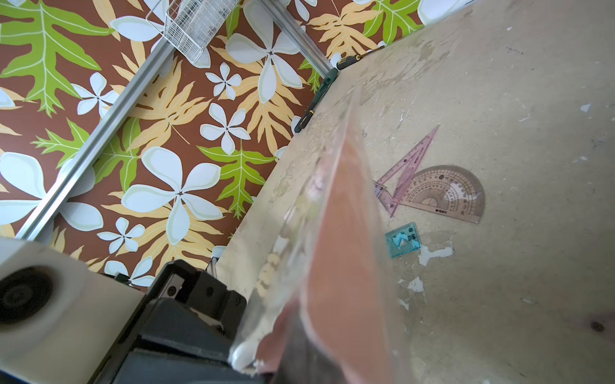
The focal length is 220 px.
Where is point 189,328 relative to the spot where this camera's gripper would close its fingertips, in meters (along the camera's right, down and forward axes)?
(-0.062, 0.017, 0.018)

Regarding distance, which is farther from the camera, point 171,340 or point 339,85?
point 339,85

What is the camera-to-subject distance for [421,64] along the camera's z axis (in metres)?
0.380

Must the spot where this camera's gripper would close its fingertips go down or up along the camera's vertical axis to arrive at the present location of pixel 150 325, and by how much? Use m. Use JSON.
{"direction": "down", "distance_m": 0.018}

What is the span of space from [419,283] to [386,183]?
134mm

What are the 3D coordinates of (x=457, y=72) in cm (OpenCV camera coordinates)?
(21.6, -15.8, 30.7)

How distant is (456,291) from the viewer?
185 mm

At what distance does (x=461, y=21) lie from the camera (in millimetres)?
359

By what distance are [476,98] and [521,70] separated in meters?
0.044

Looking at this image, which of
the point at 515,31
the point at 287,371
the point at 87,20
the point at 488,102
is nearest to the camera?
the point at 287,371

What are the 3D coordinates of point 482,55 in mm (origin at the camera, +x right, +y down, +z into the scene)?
(237, -169, 289)

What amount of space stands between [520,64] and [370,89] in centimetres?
26.7

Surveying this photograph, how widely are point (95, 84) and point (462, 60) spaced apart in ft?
2.531

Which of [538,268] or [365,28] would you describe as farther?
[365,28]

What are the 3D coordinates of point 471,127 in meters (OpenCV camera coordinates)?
(0.191, -0.069, 0.249)

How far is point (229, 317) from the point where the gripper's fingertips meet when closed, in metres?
0.099

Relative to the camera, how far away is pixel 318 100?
69.5cm

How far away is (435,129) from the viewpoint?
0.285m

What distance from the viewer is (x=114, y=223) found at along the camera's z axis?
0.590 meters

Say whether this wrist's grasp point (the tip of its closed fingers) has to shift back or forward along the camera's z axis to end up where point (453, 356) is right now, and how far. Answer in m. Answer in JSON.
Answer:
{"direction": "forward", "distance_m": 0.071}

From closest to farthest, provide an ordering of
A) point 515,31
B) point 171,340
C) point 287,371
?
point 287,371
point 171,340
point 515,31

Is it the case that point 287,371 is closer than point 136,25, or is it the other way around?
point 287,371

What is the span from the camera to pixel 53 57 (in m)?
0.486

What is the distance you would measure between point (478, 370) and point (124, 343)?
229 millimetres

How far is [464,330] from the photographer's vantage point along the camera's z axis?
0.554ft

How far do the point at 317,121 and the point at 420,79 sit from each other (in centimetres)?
30.8

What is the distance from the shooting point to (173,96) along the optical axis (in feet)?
1.976
